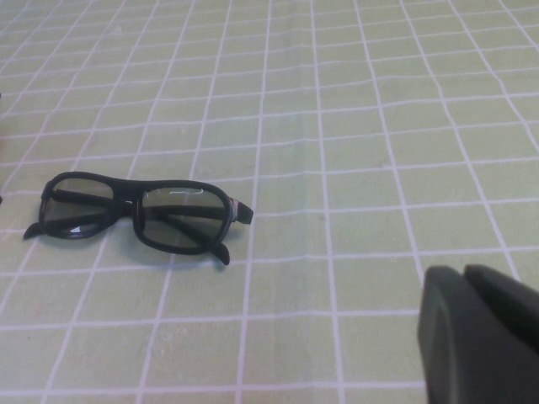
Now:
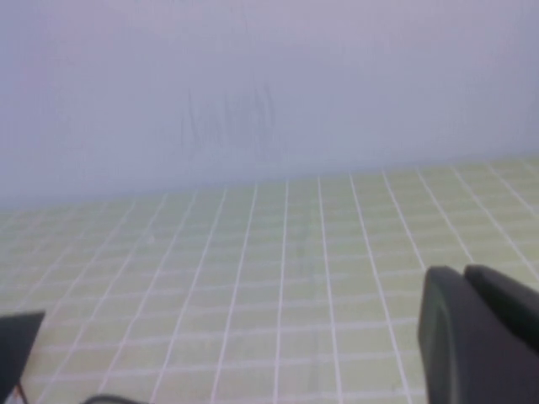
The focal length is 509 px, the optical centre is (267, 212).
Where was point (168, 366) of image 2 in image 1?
[143, 151]
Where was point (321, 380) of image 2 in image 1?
[304, 160]
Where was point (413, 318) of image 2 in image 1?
[406, 101]
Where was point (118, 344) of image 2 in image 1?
[87, 132]
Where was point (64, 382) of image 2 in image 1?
[32, 167]
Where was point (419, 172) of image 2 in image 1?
out of view
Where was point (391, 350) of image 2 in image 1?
[379, 131]
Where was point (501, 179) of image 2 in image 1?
out of view
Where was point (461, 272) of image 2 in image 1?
[462, 53]
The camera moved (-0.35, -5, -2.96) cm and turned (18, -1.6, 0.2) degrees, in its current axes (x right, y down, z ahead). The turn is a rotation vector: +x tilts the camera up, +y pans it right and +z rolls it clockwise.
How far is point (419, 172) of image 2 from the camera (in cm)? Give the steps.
In image 1: out of view, so can't triangulate
Depth by eye ~ 74.0 cm
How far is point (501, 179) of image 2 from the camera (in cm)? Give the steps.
In image 1: out of view, so can't triangulate
Depth by eye ~ 67.7 cm
